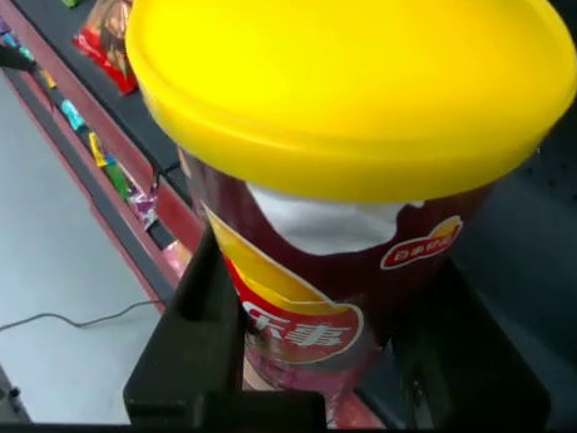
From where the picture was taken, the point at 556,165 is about 42 centimeters away.
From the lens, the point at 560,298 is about 36 centimeters away.
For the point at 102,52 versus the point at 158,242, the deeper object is the point at 158,242.
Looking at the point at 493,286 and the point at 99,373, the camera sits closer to the point at 493,286.
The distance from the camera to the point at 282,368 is 10 centimeters.
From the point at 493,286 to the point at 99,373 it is 120 centimeters.
